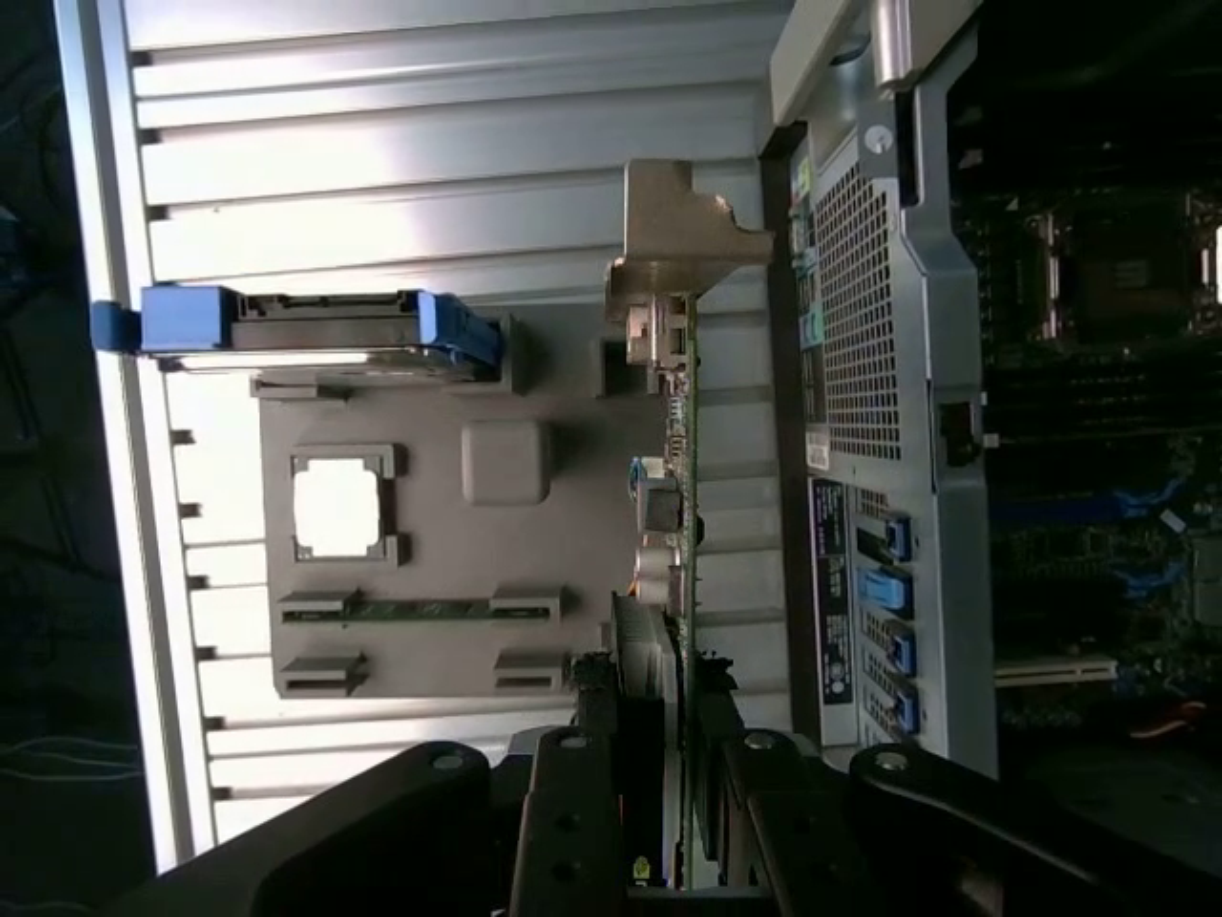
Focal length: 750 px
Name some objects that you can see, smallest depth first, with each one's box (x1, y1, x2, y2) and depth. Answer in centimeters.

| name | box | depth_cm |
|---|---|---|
| metal computer case | [790, 34, 997, 772] | 25.8 |
| black computer motherboard | [951, 23, 1222, 732] | 36.9 |

